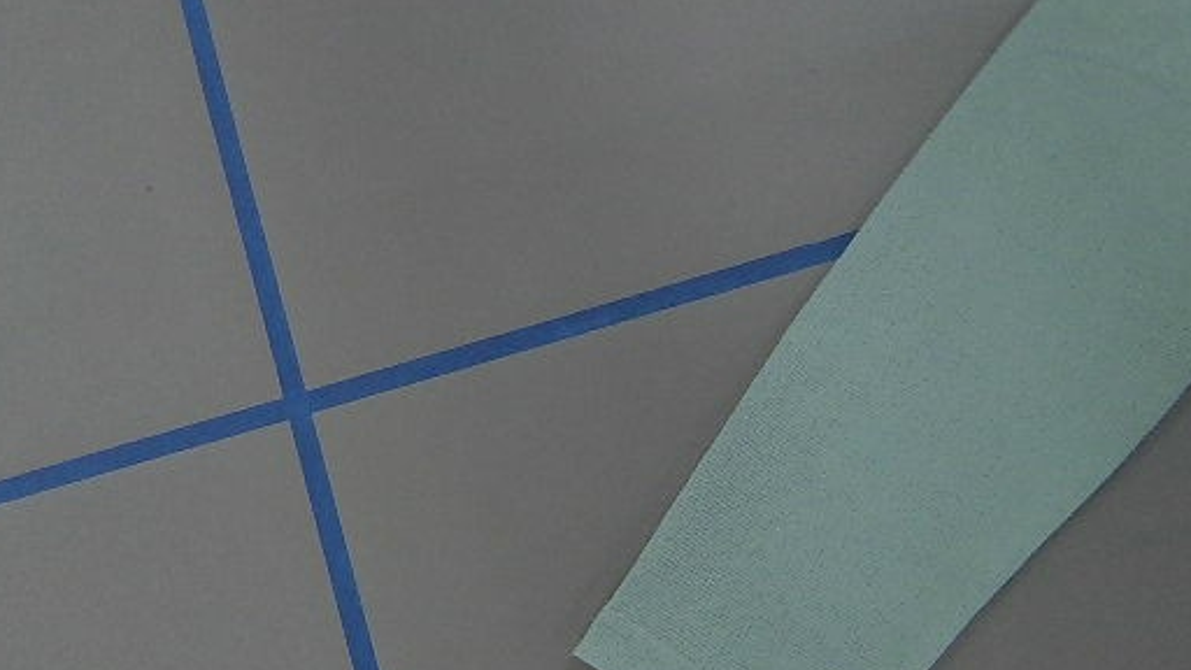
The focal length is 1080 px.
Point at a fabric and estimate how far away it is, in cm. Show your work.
Pixel: (1068, 250)
Endpoints: (874, 211), (1150, 428)
Apparent span = sqrt((1150 - 874)**2 + (428 - 211)**2) = 351 px
Actual span ~ 14.4 cm
Depth = focal length * actual span / apparent span = 1080 * 14.4 / 351 = 44.3 cm
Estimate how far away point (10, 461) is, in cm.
46.4
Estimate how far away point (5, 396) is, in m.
0.468
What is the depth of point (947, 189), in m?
0.463
